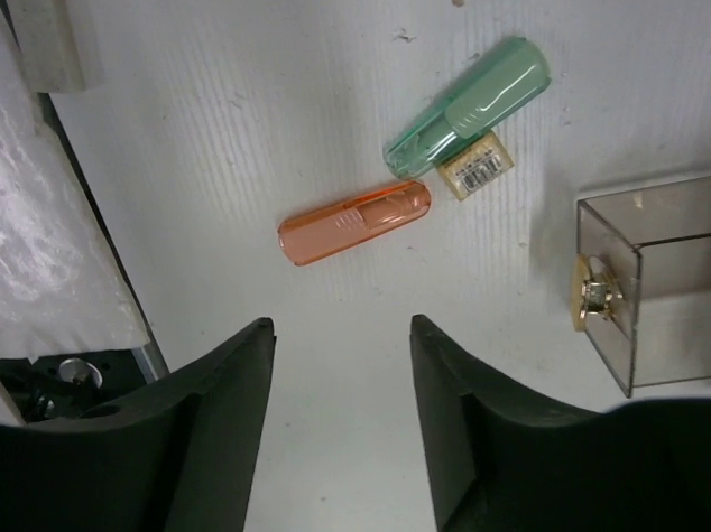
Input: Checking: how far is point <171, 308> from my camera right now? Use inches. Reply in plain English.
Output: The depth of point <171, 308> is 11.2 in.
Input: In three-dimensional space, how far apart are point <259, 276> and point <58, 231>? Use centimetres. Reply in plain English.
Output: In the real scene, point <259, 276> and point <58, 231> are separated by 12.0 cm, point to point.
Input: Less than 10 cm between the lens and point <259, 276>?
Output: No.
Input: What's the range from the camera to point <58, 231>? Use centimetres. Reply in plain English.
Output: The estimated depth of point <58, 231> from the camera is 25.9 cm.
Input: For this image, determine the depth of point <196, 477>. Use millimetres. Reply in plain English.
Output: The estimated depth of point <196, 477> from the camera is 75 mm.
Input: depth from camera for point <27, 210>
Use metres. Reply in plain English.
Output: In this image, the depth of point <27, 210> is roughly 0.253 m.
